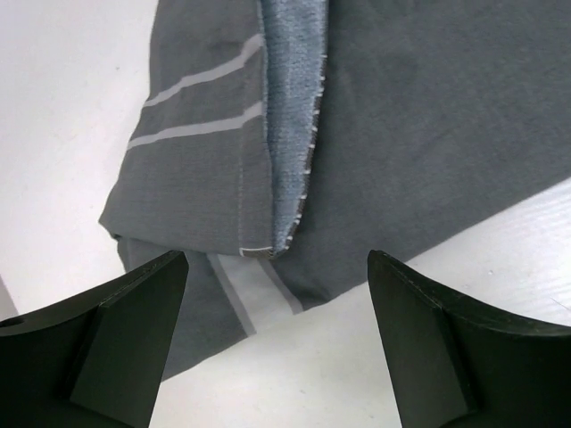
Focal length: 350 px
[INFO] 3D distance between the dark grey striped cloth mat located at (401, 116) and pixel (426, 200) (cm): 4.7
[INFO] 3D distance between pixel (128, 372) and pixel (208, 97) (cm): 13.8
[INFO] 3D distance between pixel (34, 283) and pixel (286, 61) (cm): 37.7
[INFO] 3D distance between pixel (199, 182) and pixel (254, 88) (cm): 5.6
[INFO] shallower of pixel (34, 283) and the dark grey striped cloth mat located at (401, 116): dark grey striped cloth mat located at (401, 116)
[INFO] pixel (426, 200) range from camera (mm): 187
